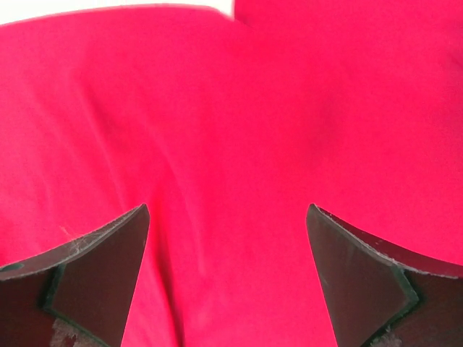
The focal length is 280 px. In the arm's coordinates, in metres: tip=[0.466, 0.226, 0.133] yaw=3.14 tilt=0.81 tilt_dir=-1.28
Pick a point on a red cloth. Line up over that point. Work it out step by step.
Red cloth: pixel (226, 123)
Going straight down, the gripper lands at: (264, 184)
Error right in the picture ≈ -0.035 m
Error up in the picture ≈ 0.056 m
Picture right, in the arm's axes = (cos(yaw), sin(yaw)) = (cos(3.14), sin(3.14)) = (-1.000, 0.002)
Picture up, in the arm's axes = (-sin(yaw), cos(yaw)) = (-0.002, -1.000)
Move = error right × picture right + error up × picture up = -0.035 × (-1.000, 0.002) + 0.056 × (-0.002, -1.000) = (0.035, -0.056) m
Goal = tip + move = (0.466, 0.226) + (0.035, -0.056) = (0.501, 0.170) m
Distance to move = √(0.035² + (-0.056)²) = 0.066 m
Lined up to begin with (within 0.02 m)? 0.066 ≥ 0.02, so no
